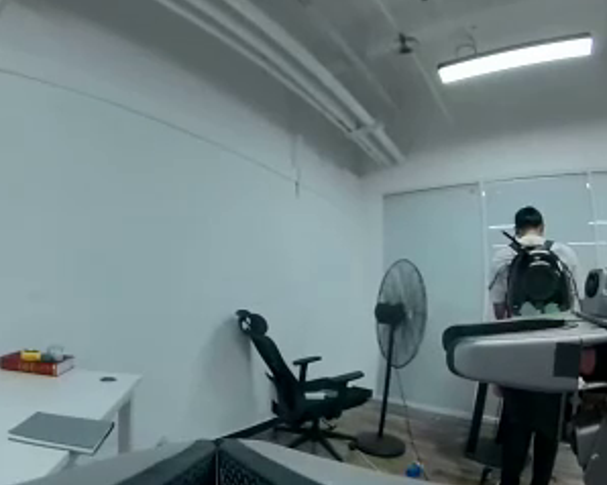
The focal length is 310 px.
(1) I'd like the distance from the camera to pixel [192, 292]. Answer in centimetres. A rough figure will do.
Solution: It's 184cm away.
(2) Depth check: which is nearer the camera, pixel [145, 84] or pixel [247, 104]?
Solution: pixel [145, 84]
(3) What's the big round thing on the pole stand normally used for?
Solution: blowing air to cool people
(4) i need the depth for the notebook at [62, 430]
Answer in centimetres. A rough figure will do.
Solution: The camera is 50cm from the notebook at [62, 430].
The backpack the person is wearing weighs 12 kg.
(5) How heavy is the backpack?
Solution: 12 kg
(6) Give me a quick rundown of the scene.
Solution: It's an office-like room with pale walls, exposed pipes on the ceiling and a bright tube light. A white table on the left holds a few items, with a black office chair and a standing fan further back. On the right, a person wearing a backpack stands facing away, partly hidden by grey and black equipment.
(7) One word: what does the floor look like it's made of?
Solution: wood
